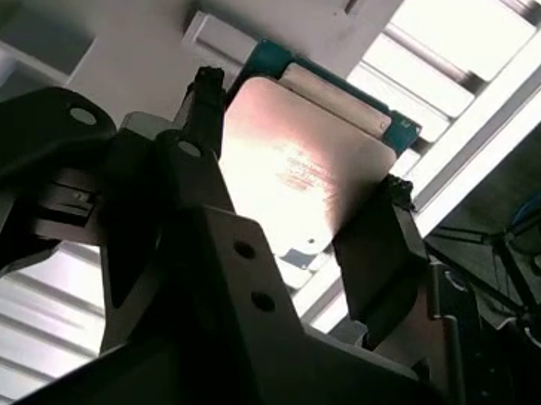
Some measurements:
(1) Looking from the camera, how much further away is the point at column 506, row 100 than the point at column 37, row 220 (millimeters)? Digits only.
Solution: 188
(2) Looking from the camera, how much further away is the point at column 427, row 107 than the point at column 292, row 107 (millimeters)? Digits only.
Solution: 158
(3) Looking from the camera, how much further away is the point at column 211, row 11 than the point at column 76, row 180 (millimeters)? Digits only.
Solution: 151
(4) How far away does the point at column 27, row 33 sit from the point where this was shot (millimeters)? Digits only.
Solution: 236
